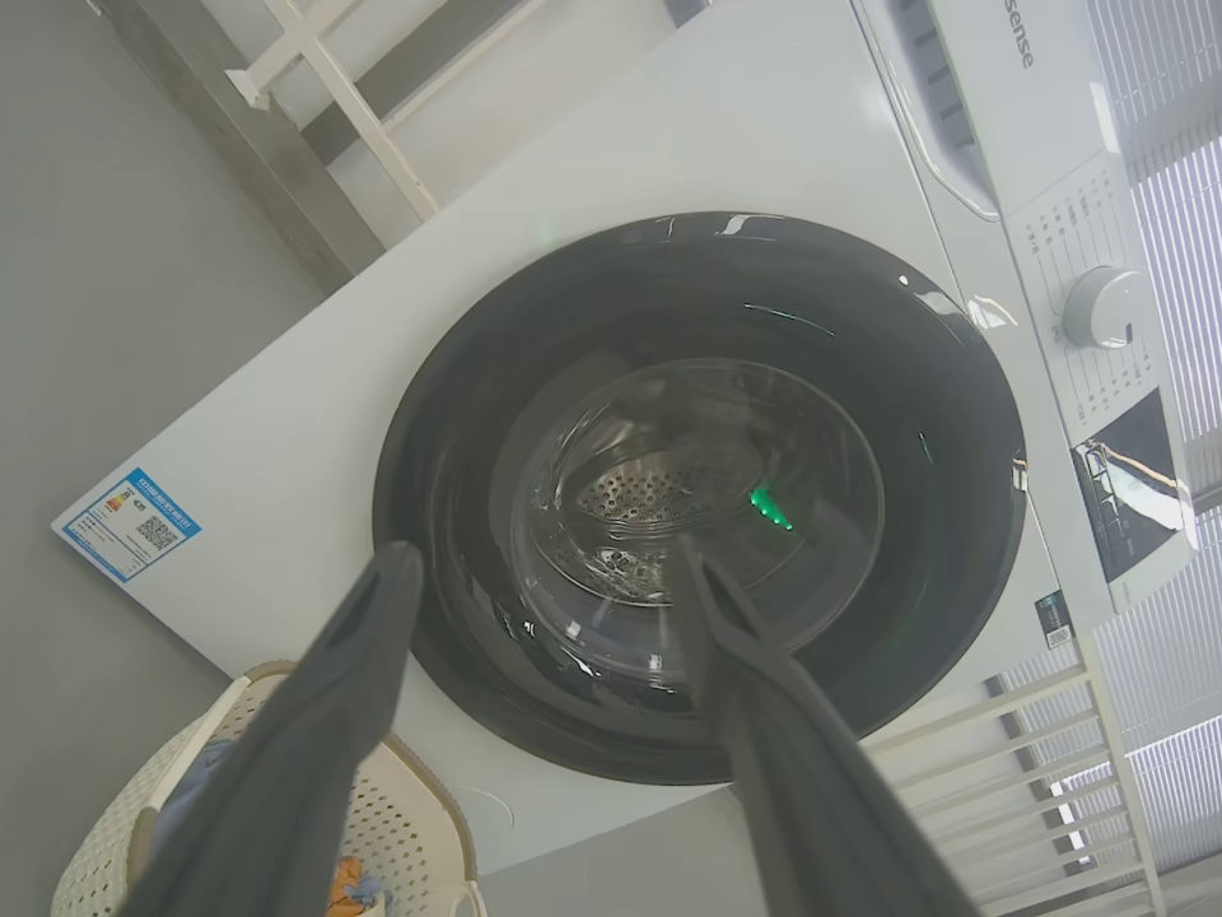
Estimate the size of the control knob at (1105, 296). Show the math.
Physical size ~ 5.3 cm
Edges: (1105, 266), (1105, 349)
Size in the image = 349 - 266 = 83 px
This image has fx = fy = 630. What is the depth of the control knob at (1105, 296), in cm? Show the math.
Depth = focal length * physical size / size in the image = 630 * 5.3 / 83 = 40.2 cm
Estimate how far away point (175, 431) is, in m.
0.462
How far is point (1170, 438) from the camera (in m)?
0.451
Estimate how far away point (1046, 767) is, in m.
1.678
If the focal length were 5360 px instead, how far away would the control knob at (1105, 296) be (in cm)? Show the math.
Depth = focal length * physical size / size in the image = 5360 * 5.3 / 83 = 342.3 cm
